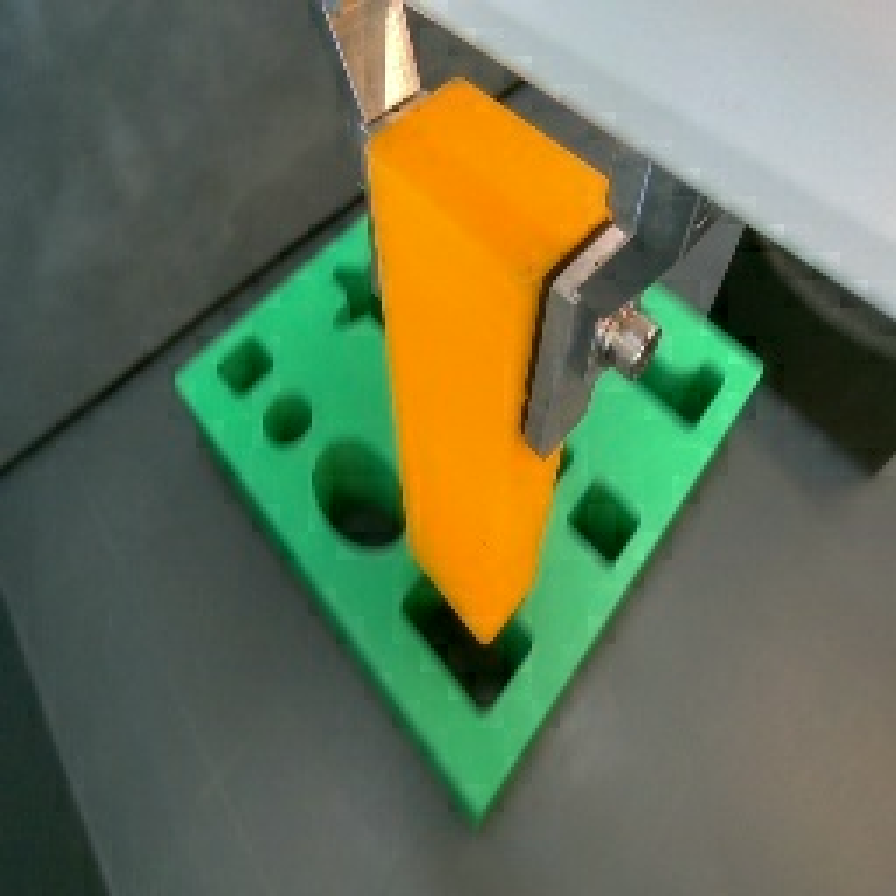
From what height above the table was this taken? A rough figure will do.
28 cm.
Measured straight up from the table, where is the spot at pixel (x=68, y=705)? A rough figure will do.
0 cm.
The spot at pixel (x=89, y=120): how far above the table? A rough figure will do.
9 cm.
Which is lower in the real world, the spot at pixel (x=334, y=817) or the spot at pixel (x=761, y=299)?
The spot at pixel (x=334, y=817).
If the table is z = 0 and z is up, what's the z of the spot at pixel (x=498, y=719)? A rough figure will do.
5 cm.
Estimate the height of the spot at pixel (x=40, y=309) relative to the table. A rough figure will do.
4 cm.
